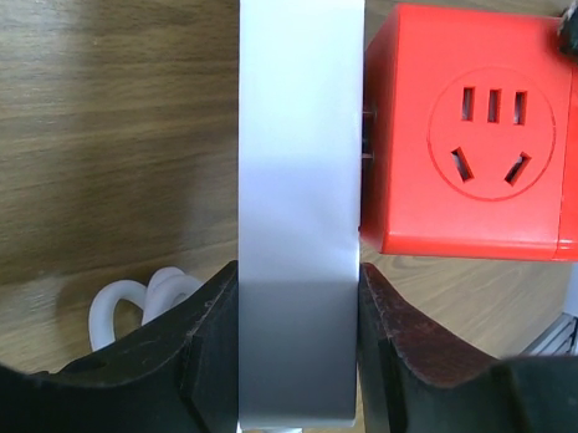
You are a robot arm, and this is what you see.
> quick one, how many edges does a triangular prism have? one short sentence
A triangular prism has nine edges.
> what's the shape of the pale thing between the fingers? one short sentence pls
It looks like a long, narrow rectangle with straight sides.
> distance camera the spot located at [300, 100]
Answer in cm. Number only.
11.8
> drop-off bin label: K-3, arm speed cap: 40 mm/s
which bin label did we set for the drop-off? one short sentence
The drop-off bin label is K-3.
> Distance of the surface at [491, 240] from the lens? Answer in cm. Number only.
11.0
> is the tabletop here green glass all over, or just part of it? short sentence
The tabletop isn't green glass, it's brown with a wood grain.
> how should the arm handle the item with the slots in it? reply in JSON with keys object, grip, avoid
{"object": "red socket", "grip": "hold it by its flat outer sides with moderate force", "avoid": "pushing a fingertip or anything metal into the slots"}
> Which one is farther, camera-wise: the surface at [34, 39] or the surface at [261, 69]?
surface at [34, 39]
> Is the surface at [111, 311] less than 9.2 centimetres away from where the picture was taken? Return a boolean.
false
